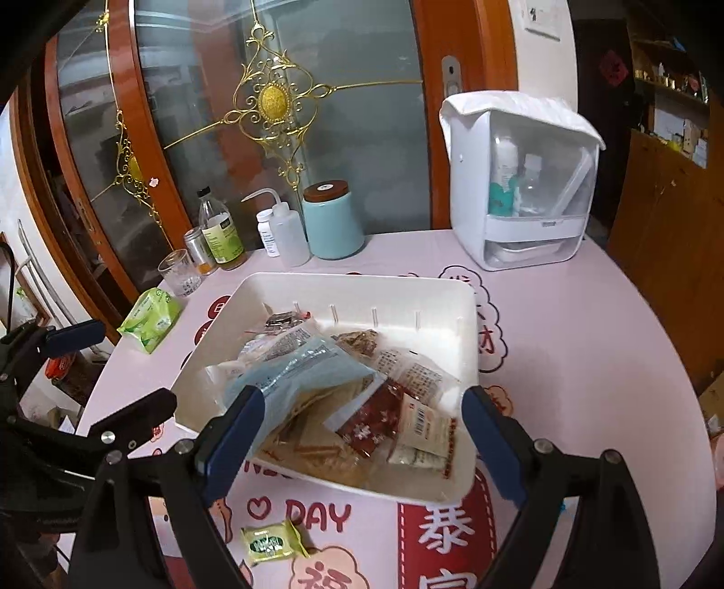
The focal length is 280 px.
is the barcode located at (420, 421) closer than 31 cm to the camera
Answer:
Yes
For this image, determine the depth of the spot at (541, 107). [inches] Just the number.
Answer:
10.3
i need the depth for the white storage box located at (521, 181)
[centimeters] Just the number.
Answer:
34.7
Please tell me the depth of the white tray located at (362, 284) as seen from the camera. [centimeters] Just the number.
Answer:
34.5
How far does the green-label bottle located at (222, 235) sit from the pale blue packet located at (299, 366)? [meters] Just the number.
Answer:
0.408
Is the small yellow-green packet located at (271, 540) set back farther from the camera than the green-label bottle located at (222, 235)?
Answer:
No
